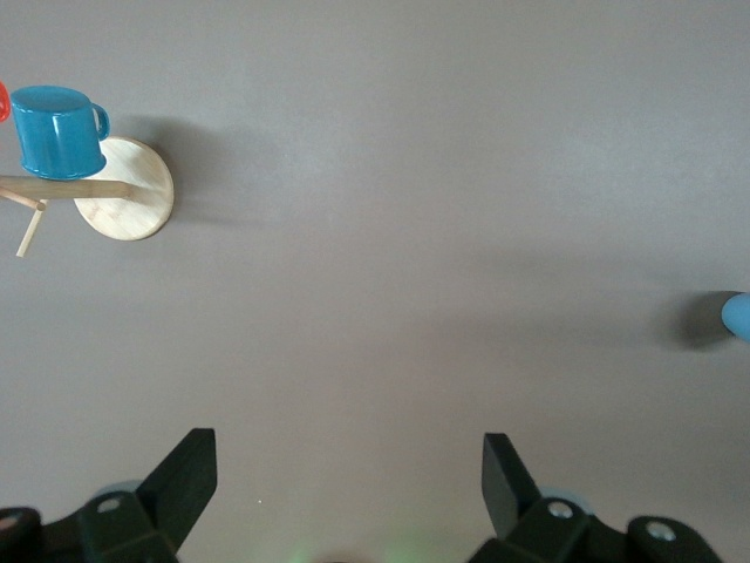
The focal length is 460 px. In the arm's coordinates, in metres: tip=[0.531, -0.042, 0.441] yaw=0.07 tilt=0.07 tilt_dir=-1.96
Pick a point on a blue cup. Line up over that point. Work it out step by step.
Blue cup: pixel (61, 128)
Going straight down, the gripper lands at: (382, 281)
Offset right in the picture ≈ -0.295 m
Offset up in the picture ≈ 0.174 m
Picture right, in the arm's axes = (cos(yaw), sin(yaw)) = (cos(0.07), sin(0.07)) = (0.998, 0.070)
Picture up, in the arm's axes = (-sin(yaw), cos(yaw)) = (-0.070, 0.998)
Move = offset right × picture right + offset up × picture up = -0.295 × (0.998, 0.070) + 0.174 × (-0.070, 0.998) = (-0.307, 0.153) m
Goal = tip + move = (0.531, -0.042) + (-0.307, 0.153) = (0.224, 0.111) m
Distance to move = √((-0.307)² + 0.153²) = 0.343 m
Lined up before the move (within 0.02 m)? 0.343 ≥ 0.02, so no
